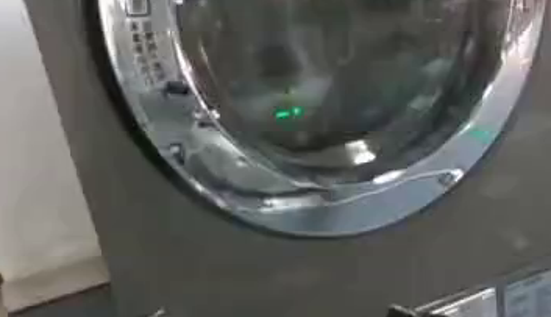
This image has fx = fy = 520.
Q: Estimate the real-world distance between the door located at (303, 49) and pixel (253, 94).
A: 8.6 cm.
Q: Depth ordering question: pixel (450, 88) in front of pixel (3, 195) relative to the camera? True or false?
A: True.
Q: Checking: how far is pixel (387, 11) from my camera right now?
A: 68.2 cm.
